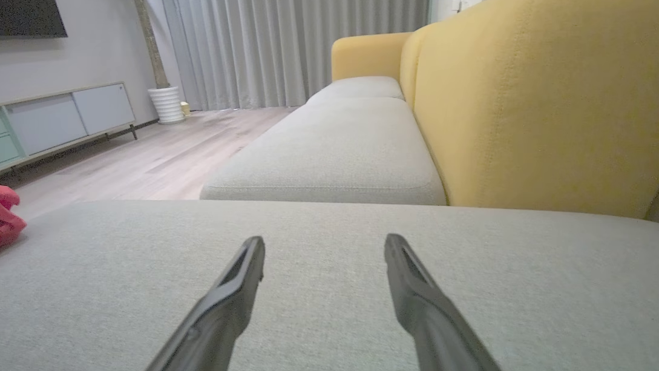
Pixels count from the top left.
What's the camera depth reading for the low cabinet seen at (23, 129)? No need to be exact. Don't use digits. six feet
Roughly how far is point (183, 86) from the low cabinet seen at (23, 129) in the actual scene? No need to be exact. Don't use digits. eight feet
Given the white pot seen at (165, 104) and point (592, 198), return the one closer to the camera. point (592, 198)
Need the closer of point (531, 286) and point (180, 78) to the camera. point (531, 286)
